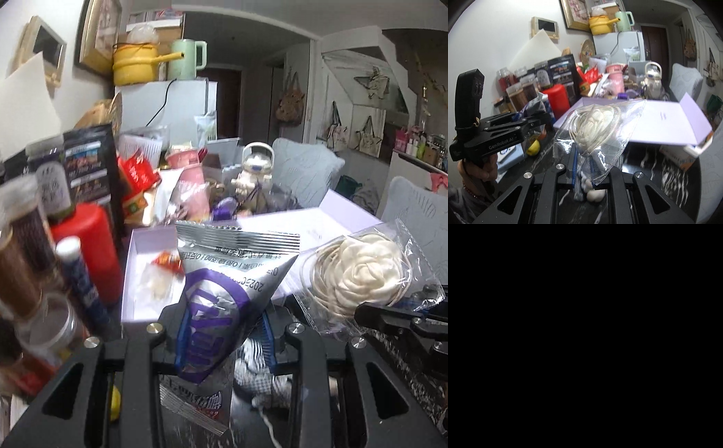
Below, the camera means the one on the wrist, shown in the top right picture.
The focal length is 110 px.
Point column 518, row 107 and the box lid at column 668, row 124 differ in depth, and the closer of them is the box lid at column 668, row 124.
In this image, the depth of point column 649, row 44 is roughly 236.7 centimetres.
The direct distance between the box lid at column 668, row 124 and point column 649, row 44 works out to 380.5 centimetres.
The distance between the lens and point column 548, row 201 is 4.3 centimetres.
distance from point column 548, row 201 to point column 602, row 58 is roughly 71.7 centimetres
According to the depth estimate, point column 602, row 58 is 60.2 centimetres from the camera.
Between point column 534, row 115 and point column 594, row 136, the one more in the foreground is point column 594, row 136.
